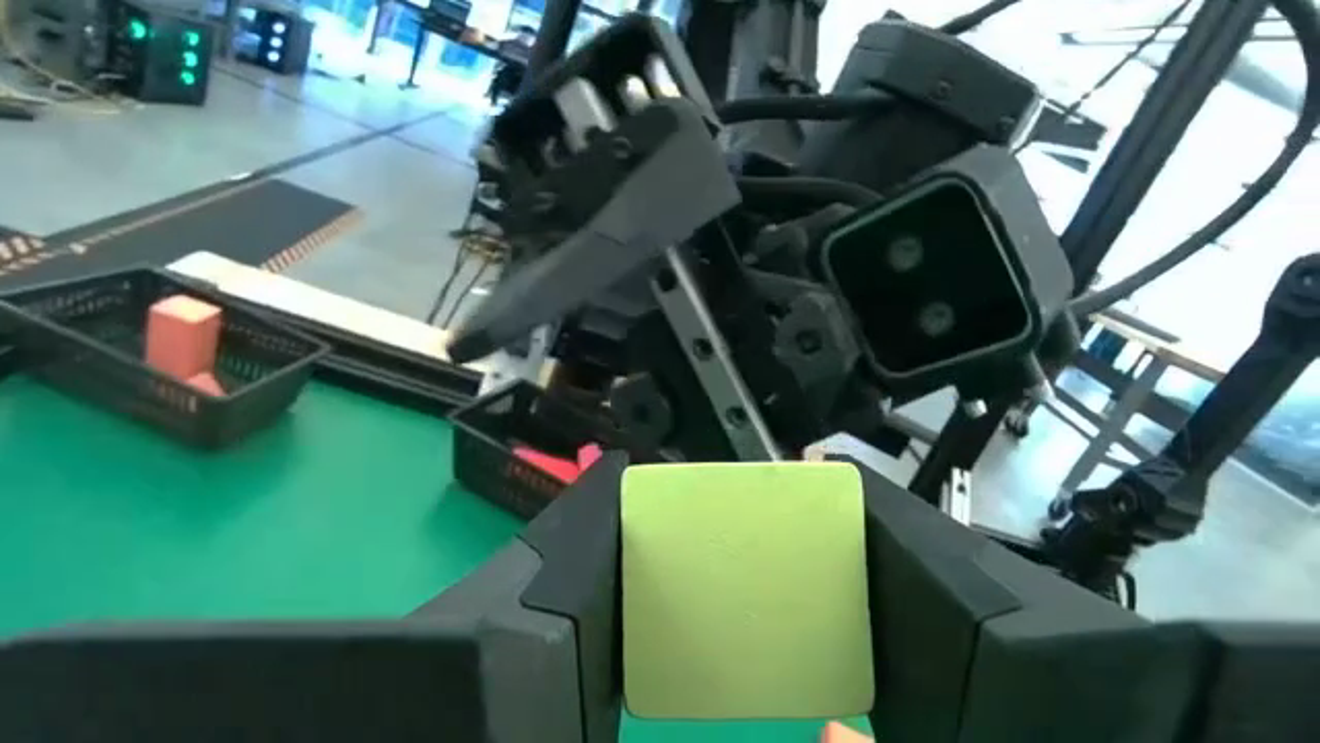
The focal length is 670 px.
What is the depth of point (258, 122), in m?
4.030
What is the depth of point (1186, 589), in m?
2.738
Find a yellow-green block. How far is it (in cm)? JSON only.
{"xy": [745, 533], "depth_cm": 8.5}
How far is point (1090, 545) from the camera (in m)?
0.720
